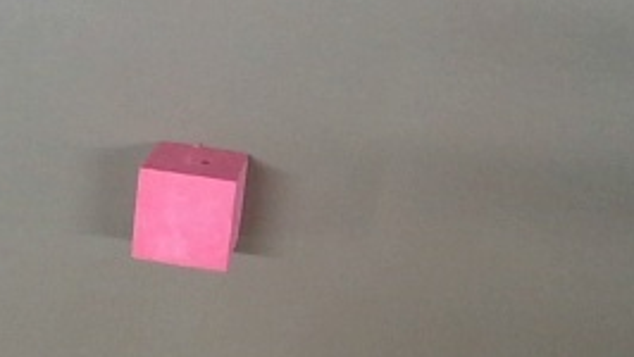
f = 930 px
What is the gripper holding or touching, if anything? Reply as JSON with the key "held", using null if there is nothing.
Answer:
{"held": null}
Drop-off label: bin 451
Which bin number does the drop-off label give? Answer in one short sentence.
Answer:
The drop-off label gives bin 451.
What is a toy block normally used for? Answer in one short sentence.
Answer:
It is normally used for stacking and building things in play.
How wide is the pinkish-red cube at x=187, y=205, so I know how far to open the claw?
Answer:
66 millimetres.
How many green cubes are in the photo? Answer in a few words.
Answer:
No green cubes.
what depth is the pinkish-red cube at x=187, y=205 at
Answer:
559 millimetres.
